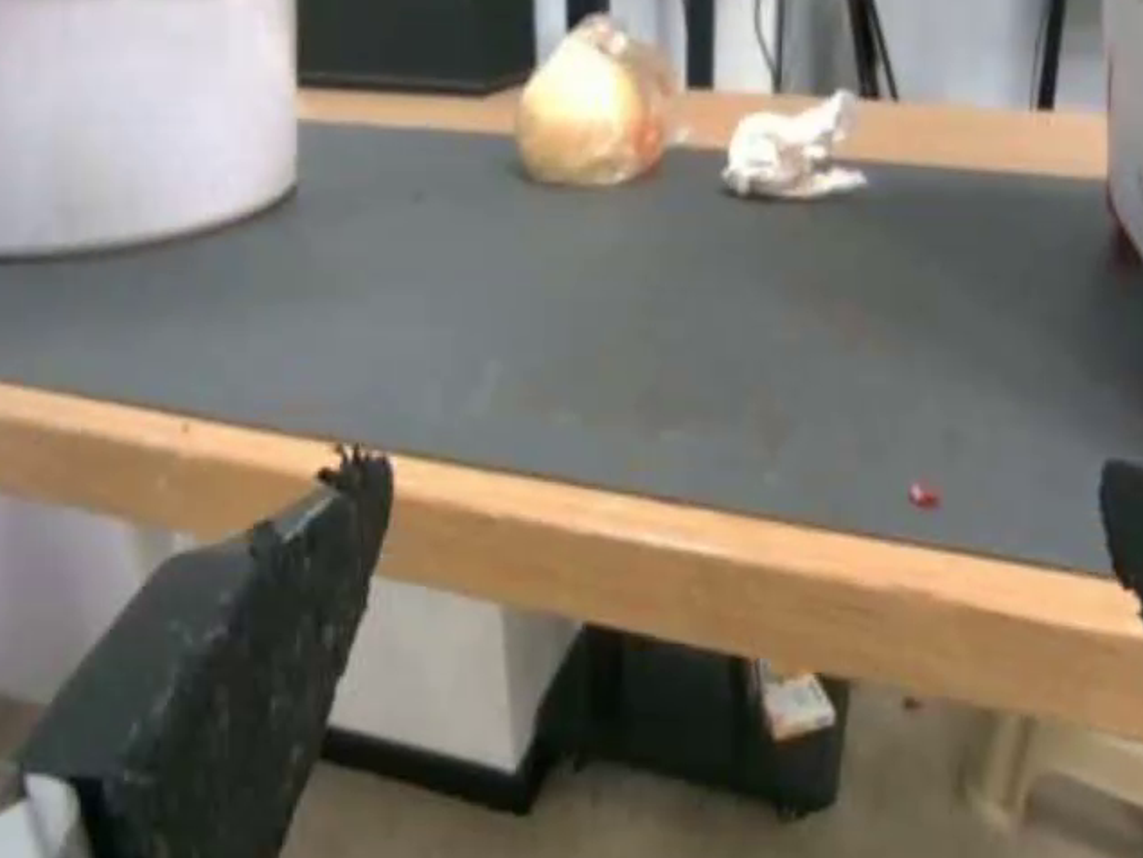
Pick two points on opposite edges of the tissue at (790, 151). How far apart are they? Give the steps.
True size: about 6.2 cm
Endpoints: (726, 161), (838, 144)
Apparent size = sqrt((838 - 726)^2 + (161 - 144)^2) = 113 px
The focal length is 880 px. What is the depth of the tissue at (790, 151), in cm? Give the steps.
Distance from the camera = focal length * true size / apparent size = 880 * 6.2 / 113 = 48.3 cm
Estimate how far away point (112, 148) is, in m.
0.39
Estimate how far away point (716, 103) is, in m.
0.75
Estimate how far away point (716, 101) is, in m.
0.77
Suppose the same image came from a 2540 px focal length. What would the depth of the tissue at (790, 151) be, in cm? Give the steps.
Distance from the camera = focal length * true size / apparent size = 2540 * 6.2 / 113 = 139.4 cm
